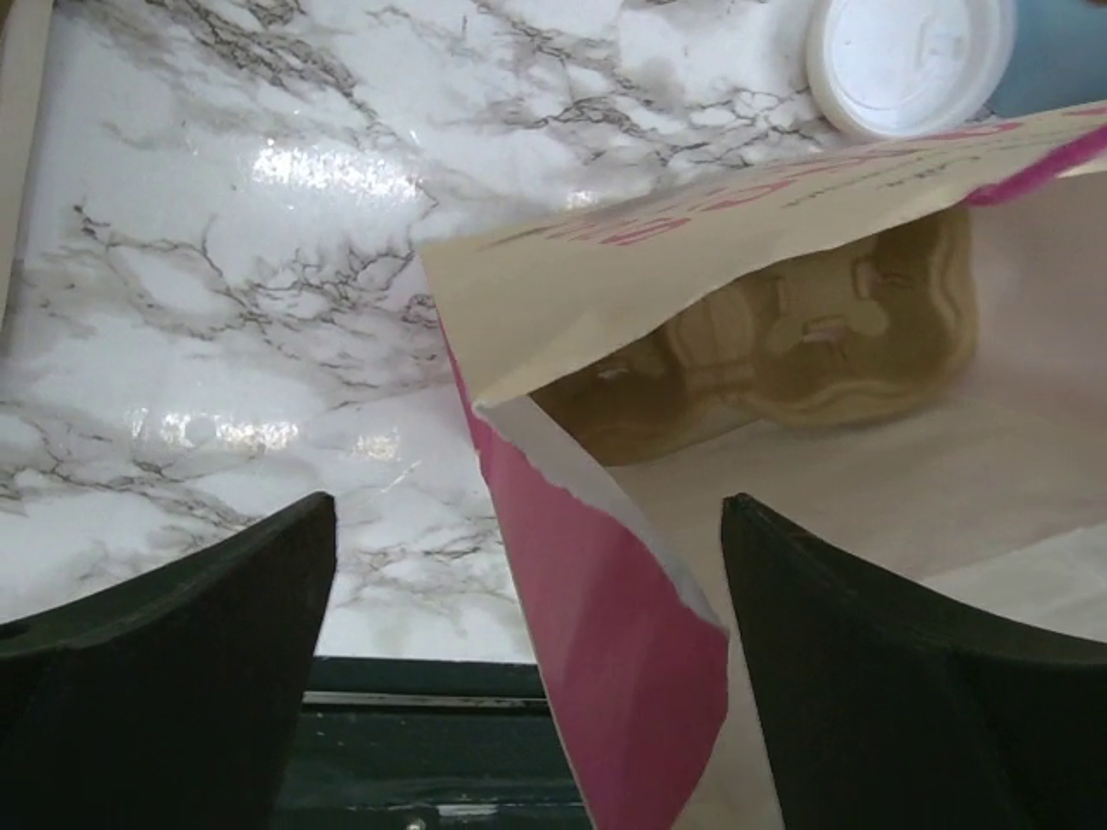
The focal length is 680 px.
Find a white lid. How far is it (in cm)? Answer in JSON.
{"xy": [896, 68], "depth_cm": 33.3}
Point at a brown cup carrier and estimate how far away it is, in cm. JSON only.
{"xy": [843, 336], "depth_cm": 31.8}
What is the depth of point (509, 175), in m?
0.332
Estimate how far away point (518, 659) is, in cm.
40.0
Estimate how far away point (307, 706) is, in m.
0.385
